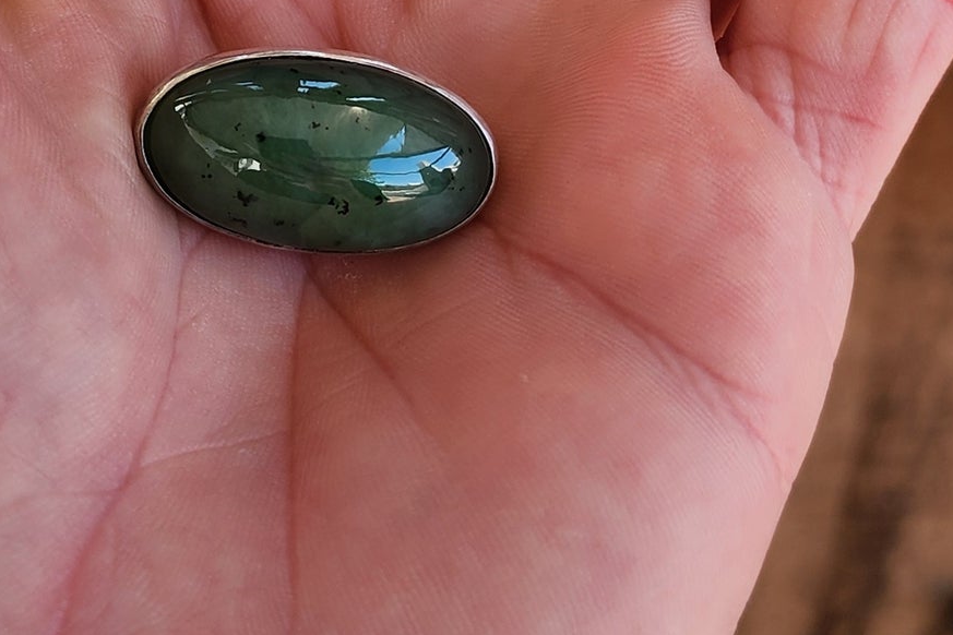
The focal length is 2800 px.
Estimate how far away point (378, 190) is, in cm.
21.6
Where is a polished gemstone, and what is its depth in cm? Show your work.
Pixel: (316, 151)
Edge pixels: (140, 134), (491, 171)
Span in the image = √((491 − 140)² + (171 − 134)²) = 353 px
Real span ≈ 2.7 cm
Depth = focal length × real span / span in the image = 2800 × 2.7 / 353 = 21.4 cm
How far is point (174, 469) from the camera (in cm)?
21.7
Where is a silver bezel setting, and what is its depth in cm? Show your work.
Pixel: (316, 57)
Edge pixels: (133, 127), (498, 165)
Span in the image = √((498 − 133)² + (165 − 127)²) = 367 px
Real span ≈ 2.9 cm
Depth = focal length × real span / span in the image = 2800 × 2.9 / 367 = 22.1 cm
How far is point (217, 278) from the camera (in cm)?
22.6
